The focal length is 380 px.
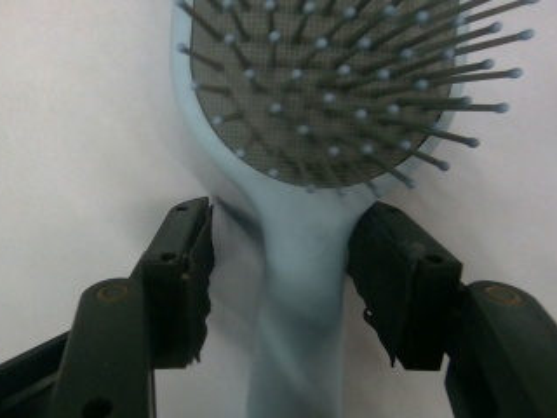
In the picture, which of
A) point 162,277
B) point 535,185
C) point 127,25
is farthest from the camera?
point 535,185

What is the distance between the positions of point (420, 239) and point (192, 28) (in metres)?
0.06

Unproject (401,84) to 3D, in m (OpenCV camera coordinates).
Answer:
(0.023, -0.024, 0.074)

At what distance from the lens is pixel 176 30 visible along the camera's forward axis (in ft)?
0.23

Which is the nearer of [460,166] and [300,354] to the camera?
[300,354]

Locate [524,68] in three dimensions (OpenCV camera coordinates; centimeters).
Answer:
(7.2, -4.1, 11.7)

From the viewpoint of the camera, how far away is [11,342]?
104 millimetres

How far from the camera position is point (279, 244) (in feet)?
0.27

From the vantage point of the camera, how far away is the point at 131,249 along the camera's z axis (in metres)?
0.11

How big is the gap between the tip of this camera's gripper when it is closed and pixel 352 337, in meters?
0.04

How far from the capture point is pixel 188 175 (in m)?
0.11

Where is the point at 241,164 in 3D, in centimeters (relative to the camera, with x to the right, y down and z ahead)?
(-0.8, -1.0, 8.1)

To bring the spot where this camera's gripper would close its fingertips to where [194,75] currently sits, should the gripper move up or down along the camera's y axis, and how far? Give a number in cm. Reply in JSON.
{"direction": "up", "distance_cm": 3.4}

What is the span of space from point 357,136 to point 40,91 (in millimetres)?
85

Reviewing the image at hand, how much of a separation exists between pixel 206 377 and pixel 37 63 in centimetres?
10.2

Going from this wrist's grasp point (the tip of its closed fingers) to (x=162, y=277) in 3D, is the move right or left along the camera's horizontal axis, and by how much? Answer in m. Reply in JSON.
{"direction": "left", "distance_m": 0.019}

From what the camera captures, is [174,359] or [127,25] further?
[127,25]

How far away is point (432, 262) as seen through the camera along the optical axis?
7.0 centimetres

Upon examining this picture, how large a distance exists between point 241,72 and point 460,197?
81mm

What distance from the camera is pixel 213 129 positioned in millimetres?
80

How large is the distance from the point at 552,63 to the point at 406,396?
110 millimetres

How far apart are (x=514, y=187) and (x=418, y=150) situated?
6.1 centimetres

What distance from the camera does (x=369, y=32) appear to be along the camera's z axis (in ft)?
0.24

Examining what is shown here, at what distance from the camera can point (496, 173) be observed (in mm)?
120

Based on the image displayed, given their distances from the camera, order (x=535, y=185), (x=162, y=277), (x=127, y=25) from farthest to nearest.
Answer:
(x=535, y=185)
(x=127, y=25)
(x=162, y=277)

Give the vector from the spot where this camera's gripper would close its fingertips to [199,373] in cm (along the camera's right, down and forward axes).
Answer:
(-2.3, 4.4, 0.1)

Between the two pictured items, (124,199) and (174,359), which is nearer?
(174,359)
